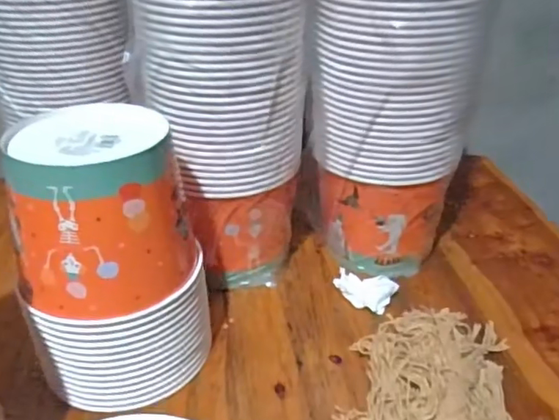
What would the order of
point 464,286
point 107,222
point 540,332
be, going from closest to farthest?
point 107,222 → point 540,332 → point 464,286

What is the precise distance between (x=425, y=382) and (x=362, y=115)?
26.2 cm

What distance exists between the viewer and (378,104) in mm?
548

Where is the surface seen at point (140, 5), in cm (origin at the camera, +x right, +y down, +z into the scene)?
(-12.4, -18.2, 49.5)

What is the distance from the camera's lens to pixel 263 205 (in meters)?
0.598

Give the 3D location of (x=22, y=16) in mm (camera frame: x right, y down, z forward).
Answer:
(-273, -205, 589)

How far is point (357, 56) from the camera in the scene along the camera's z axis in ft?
1.752

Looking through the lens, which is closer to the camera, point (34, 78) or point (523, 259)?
point (34, 78)

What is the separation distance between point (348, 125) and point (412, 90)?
2.96 inches

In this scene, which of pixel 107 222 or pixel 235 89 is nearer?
pixel 107 222

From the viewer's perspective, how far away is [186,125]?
545 millimetres

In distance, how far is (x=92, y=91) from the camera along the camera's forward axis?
0.644 m

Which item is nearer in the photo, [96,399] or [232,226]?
[96,399]

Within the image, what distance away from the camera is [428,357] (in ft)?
1.685

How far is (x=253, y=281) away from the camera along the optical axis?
0.645 m

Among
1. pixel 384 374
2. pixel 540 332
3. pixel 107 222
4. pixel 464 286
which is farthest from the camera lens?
pixel 464 286

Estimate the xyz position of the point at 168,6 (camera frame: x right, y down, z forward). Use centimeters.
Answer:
(-9.8, -18.0, 49.0)

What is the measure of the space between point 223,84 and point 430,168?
0.236 m

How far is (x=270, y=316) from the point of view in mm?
609

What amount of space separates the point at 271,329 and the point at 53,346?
218 millimetres

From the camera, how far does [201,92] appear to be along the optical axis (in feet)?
1.716

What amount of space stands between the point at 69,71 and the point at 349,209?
1.160 ft

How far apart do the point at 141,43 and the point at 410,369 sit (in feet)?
1.258
